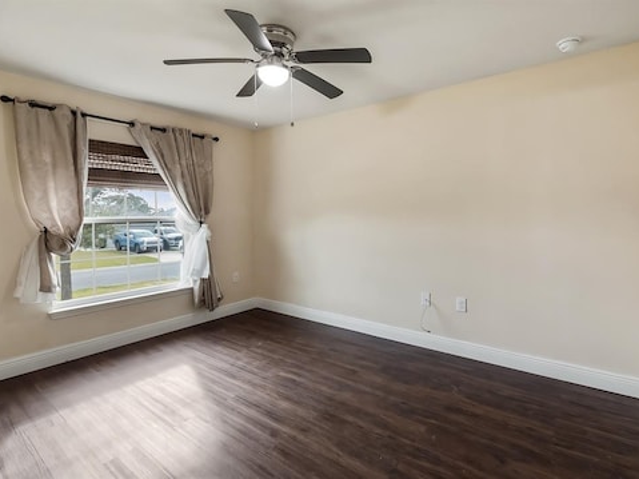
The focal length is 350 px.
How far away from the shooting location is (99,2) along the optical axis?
1.87m

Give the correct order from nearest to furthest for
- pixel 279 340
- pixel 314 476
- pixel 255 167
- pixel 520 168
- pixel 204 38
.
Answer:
pixel 314 476
pixel 204 38
pixel 520 168
pixel 279 340
pixel 255 167

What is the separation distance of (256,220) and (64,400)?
275cm

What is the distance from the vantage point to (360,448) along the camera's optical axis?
6.04 ft

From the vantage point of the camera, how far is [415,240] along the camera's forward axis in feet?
10.6

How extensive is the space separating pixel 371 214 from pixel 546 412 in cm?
217

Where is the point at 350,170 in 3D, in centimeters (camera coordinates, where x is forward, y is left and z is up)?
(370, -34, 74)

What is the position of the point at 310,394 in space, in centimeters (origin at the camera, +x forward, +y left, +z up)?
(244, 6, -109)

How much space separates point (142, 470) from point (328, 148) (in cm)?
318

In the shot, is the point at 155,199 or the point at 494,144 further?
the point at 155,199

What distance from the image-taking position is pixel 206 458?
1808mm

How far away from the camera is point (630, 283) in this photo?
7.34 ft

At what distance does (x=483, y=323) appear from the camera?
2878 mm

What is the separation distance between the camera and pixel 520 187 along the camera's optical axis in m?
2.64

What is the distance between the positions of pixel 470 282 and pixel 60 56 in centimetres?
354

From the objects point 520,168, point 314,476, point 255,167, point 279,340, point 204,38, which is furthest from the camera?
point 255,167

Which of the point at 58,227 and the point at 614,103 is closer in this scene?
the point at 614,103

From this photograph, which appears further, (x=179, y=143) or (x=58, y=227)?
(x=179, y=143)

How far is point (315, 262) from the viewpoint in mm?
4087

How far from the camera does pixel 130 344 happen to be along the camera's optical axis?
3.48 m

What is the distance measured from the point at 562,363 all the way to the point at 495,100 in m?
2.09

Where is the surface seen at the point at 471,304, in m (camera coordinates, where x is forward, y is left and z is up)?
(2.93, -1.32, -0.56)

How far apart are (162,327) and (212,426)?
1980 mm
